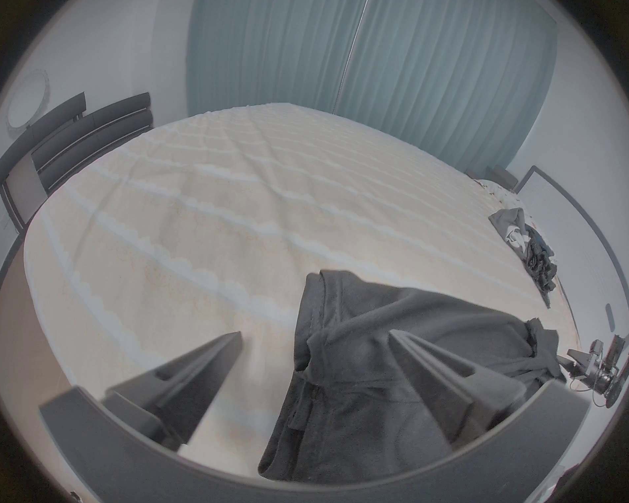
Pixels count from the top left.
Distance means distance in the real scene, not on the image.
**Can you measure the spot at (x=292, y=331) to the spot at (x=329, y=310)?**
3.2 centimetres

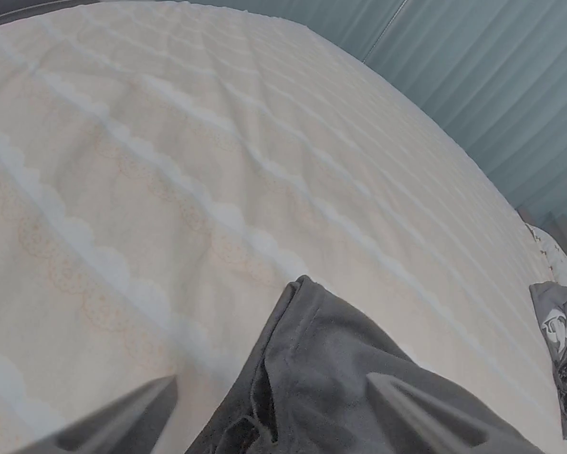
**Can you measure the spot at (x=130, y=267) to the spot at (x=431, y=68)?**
166.6 centimetres

